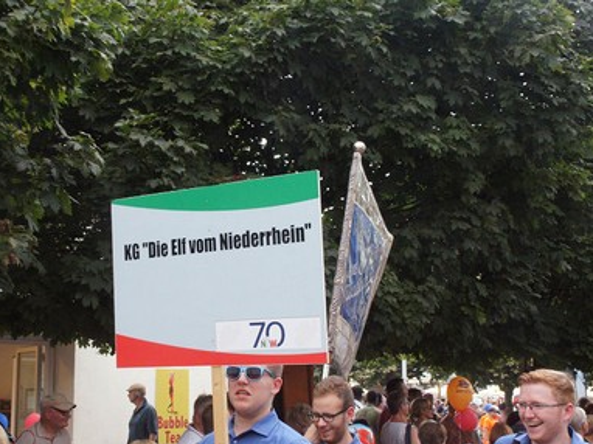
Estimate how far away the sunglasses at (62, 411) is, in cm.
720.0
